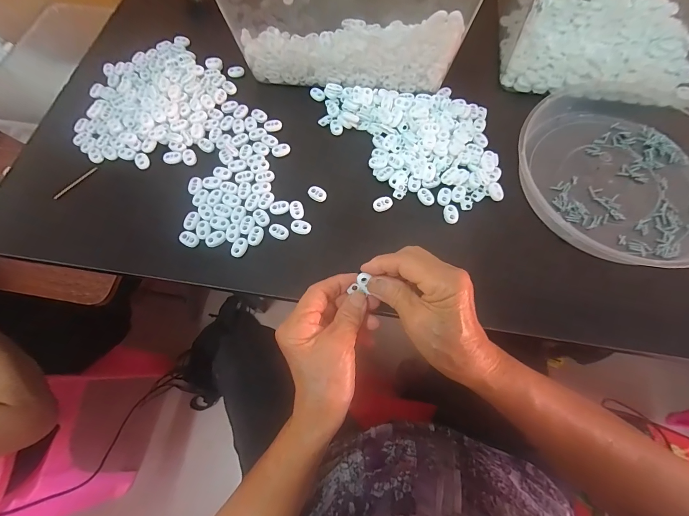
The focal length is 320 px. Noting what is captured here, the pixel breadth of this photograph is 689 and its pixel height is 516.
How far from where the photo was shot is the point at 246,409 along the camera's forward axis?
1.673 feet

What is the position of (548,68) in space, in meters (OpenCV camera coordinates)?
(0.267, -0.248, 0.419)

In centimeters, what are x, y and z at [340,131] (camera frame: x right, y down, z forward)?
(-0.5, -16.0, 40.6)

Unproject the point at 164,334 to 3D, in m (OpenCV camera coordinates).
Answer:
(-0.529, 0.225, 0.942)

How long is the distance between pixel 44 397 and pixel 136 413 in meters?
0.424

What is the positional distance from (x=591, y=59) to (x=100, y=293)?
823mm

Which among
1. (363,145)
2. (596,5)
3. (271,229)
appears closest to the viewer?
(271,229)

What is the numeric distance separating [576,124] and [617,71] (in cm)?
8.2

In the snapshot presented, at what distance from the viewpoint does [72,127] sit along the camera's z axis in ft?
1.329

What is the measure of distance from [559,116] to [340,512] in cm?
51.8

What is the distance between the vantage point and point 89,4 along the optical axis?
0.673 m

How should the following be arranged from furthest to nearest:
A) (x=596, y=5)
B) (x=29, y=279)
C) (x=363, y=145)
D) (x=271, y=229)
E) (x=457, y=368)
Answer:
(x=29, y=279) → (x=596, y=5) → (x=363, y=145) → (x=271, y=229) → (x=457, y=368)

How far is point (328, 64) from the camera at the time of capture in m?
0.405

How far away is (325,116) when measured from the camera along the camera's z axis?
0.416 m

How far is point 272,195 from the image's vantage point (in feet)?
1.223

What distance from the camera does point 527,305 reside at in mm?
365

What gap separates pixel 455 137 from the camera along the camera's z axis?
1.285ft

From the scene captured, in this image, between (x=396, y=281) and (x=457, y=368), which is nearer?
(x=457, y=368)

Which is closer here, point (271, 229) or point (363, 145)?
point (271, 229)

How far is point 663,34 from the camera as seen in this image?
44.9cm

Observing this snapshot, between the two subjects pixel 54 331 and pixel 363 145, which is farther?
pixel 54 331

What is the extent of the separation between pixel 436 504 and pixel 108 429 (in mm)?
899

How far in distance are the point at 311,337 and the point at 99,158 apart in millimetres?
364
